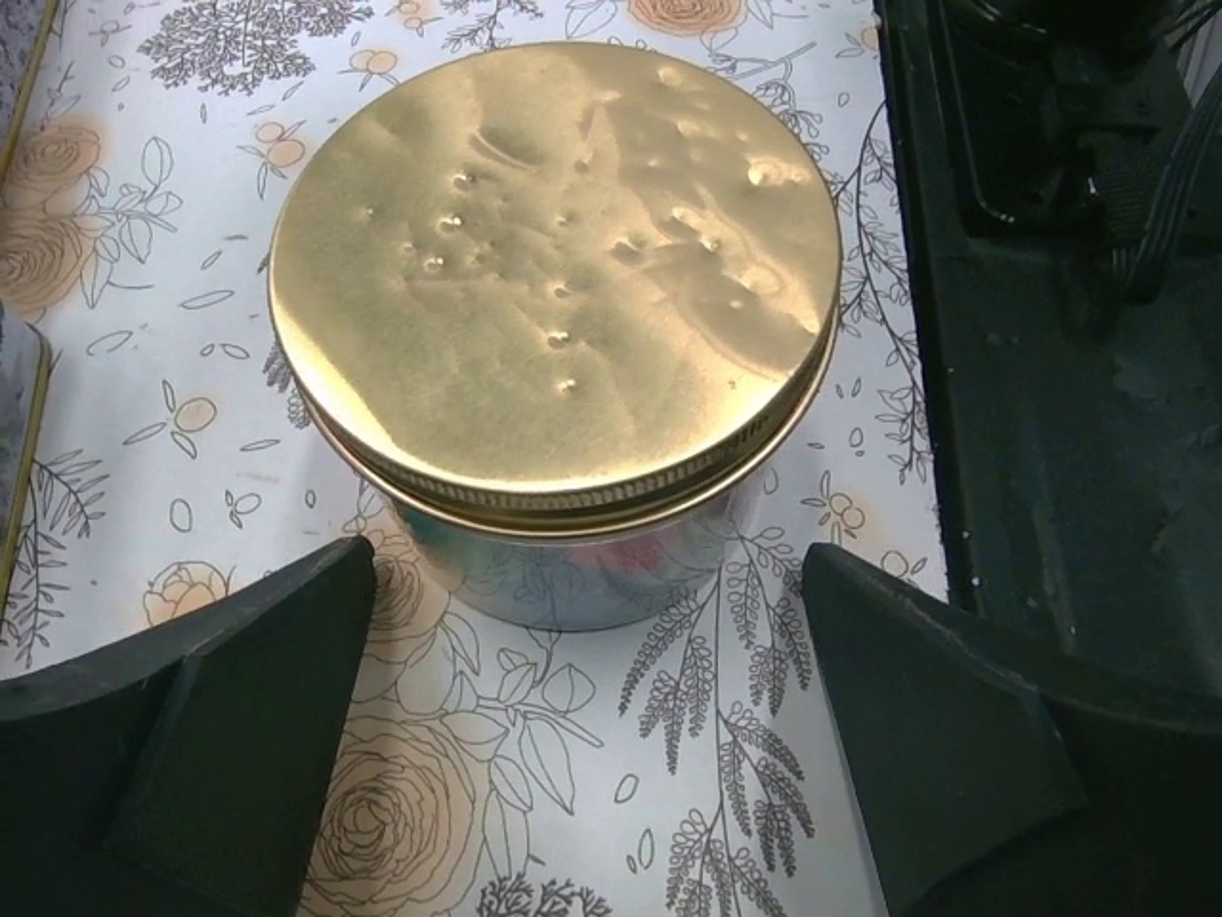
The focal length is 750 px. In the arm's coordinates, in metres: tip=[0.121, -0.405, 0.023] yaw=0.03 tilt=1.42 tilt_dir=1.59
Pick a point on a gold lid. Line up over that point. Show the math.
Gold lid: pixel (554, 272)
Spot straight below the gripper: (589, 555)
Gap right in the picture ≈ -0.006 m
Gap up in the picture ≈ 0.014 m
Picture right, in the arm's axes = (cos(yaw), sin(yaw)) = (cos(0.03), sin(0.03)) = (1.000, 0.030)
Picture up, in the arm's axes = (-sin(yaw), cos(yaw)) = (-0.030, 1.000)
Move = gap right * picture right + gap up * picture up = -0.006 * (1.000, 0.030) + 0.014 * (-0.030, 1.000) = (-0.006, 0.014) m
Goal = tip + move = (0.121, -0.405) + (-0.006, 0.014) = (0.115, -0.391) m
Distance to move = sqrt((-0.006)^2 + 0.014^2) = 0.015 m
Lined up already (within 0.02 m)? 0.015 < 0.02, so yes
